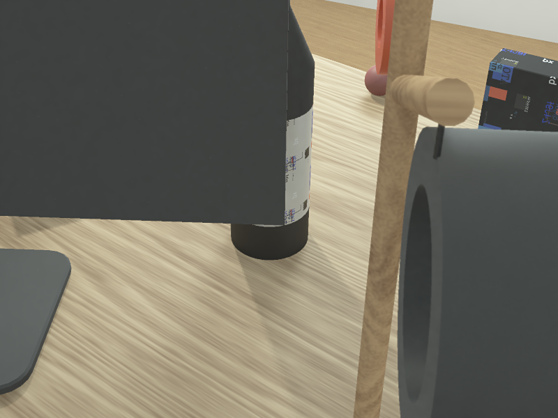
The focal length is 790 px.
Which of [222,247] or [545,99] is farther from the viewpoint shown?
[222,247]

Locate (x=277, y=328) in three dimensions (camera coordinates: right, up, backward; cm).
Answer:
(-0.1, -10.2, -67.8)

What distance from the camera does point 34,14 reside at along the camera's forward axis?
51.3 centimetres

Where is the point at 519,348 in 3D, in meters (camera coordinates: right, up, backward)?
(0.066, -0.039, -0.219)

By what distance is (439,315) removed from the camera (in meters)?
0.223

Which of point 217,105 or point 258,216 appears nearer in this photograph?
point 217,105

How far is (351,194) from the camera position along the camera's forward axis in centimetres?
83.9

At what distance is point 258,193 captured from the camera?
23.17 inches

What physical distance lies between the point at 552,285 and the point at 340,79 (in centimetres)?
85.7

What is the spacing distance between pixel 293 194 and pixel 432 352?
48.7cm

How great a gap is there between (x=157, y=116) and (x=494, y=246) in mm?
369

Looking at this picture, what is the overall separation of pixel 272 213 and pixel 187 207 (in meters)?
0.064

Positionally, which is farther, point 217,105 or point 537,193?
point 217,105

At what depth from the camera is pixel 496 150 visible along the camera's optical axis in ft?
0.802

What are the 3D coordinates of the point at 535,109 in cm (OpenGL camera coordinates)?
(23.0, 8.9, -71.2)

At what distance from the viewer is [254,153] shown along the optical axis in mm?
568

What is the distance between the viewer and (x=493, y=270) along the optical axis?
0.722 ft

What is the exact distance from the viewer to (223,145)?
1.855ft

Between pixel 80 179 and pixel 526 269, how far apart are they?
1.405 ft

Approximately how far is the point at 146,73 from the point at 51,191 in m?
0.129

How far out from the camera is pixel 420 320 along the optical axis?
0.312m

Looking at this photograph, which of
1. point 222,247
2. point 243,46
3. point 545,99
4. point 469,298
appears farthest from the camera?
point 222,247

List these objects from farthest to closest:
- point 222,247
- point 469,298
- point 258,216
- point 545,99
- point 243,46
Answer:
point 222,247 > point 545,99 > point 258,216 > point 243,46 > point 469,298
